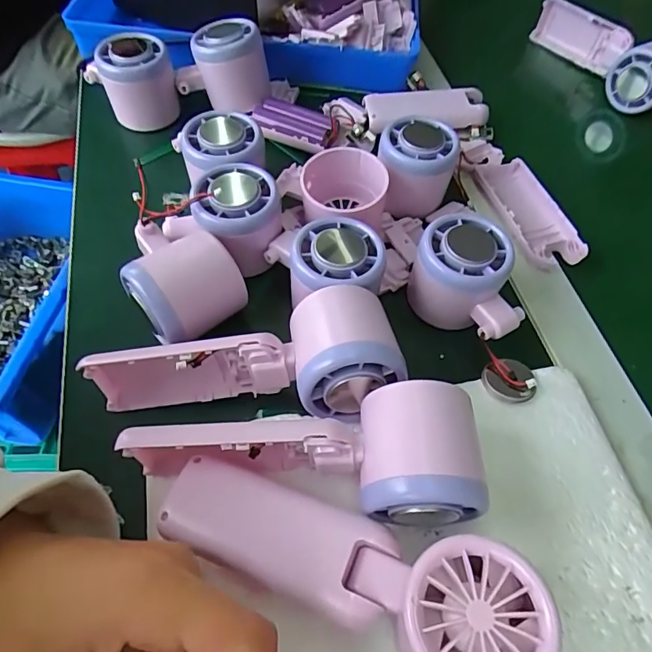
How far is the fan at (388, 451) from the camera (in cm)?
22.5
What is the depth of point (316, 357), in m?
0.233
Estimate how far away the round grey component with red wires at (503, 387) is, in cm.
27.7
